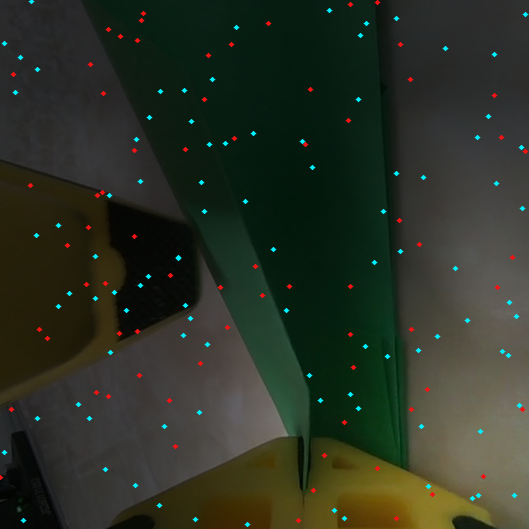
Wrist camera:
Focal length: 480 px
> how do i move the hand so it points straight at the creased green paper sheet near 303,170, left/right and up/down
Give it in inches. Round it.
Left 0 inches; up 2 inches.
